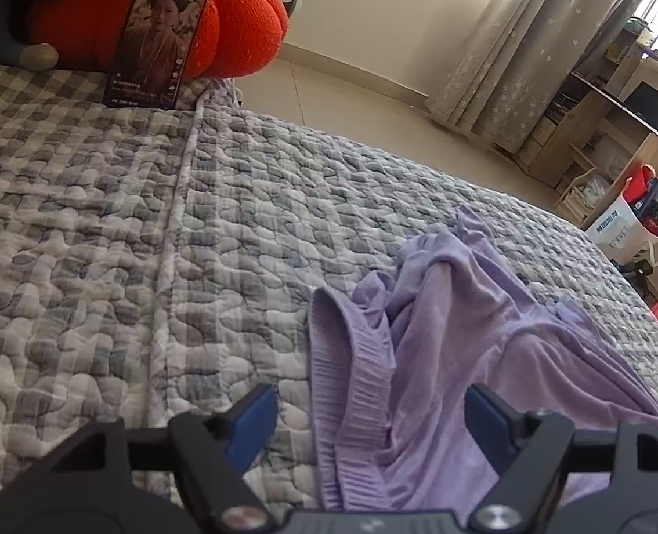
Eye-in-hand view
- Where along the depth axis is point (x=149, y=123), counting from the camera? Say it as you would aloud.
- thirty-six centimetres
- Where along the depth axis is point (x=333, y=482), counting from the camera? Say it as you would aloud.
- eighteen centimetres
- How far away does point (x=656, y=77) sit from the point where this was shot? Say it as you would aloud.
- one hundred ninety-two centimetres
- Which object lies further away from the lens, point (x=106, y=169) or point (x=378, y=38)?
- point (x=378, y=38)
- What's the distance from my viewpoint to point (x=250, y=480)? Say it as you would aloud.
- seventeen centimetres
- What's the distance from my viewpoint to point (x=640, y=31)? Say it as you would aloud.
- one hundred ninety-two centimetres
